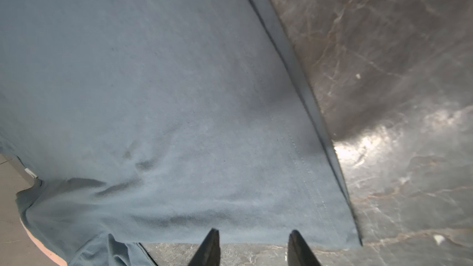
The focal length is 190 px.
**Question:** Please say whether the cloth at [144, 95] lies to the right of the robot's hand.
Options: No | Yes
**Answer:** No

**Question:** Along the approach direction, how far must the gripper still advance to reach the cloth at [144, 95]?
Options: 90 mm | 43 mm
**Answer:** 90 mm

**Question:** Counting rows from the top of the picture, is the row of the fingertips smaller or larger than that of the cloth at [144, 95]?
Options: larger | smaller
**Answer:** larger

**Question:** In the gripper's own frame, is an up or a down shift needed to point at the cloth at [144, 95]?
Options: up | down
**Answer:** up

